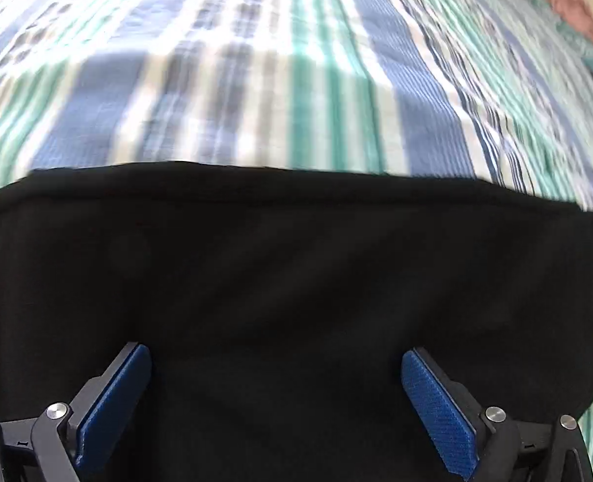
**Question:** How far from the camera would you say the spot at (470, 290) is?
**Answer:** 4.8 inches.

**Question:** From the camera's point of view, which is nearer: the spot at (266, 43) or the spot at (472, 62)?
**Answer:** The spot at (266, 43).

**Question:** What's the z-distance of the spot at (359, 443) from the camera?
**Answer:** 3.6 inches.

**Question:** Checking: how far is the spot at (255, 113) from my camera right now?
**Answer:** 5.5 inches.

